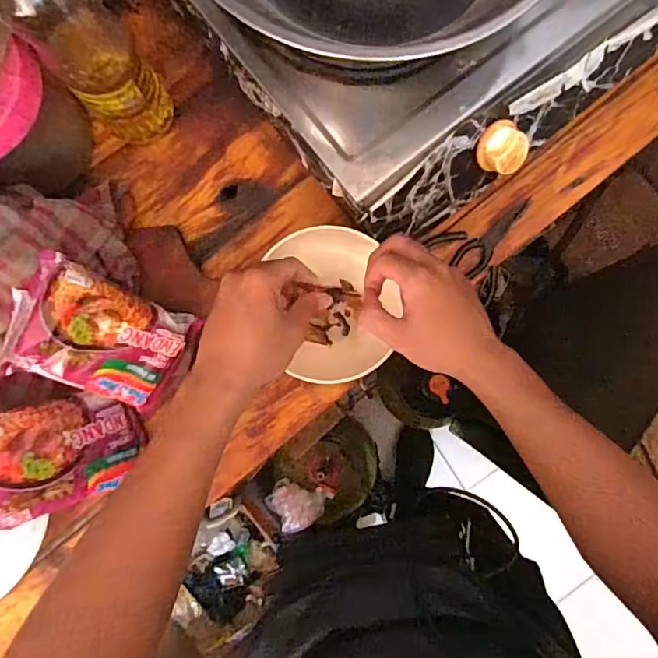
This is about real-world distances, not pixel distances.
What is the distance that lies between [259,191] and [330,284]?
0.551ft

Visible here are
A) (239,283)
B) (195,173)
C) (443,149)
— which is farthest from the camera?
(195,173)

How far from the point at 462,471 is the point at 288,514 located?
0.48 meters

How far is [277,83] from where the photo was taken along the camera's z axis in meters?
0.46

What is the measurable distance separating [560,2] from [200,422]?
0.49 metres

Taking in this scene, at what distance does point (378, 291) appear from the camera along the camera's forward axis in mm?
455

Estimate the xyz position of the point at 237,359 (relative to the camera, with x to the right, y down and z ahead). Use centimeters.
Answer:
(-6.4, 2.2, 39.5)

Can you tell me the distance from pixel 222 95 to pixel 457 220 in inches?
11.57

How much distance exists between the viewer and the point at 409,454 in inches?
55.34

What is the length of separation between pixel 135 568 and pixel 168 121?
441 millimetres

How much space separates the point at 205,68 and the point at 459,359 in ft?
1.45

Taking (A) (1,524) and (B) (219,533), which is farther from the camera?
(B) (219,533)

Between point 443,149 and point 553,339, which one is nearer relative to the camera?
point 443,149

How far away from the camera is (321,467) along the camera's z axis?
1.24 m

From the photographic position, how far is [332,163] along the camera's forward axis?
45.2 cm

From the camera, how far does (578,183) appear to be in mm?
548

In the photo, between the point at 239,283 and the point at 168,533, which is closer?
the point at 168,533

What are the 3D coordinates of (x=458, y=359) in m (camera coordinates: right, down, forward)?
(0.104, 0.024, 0.394)

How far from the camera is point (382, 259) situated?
43.5cm

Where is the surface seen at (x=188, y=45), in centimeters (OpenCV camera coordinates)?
(-15.1, -31.7, 59.5)

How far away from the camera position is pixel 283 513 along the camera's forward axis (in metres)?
1.21

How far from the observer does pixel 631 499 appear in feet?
1.10

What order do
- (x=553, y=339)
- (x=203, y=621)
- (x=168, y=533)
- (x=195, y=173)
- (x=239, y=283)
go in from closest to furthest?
(x=168, y=533) < (x=239, y=283) < (x=195, y=173) < (x=553, y=339) < (x=203, y=621)
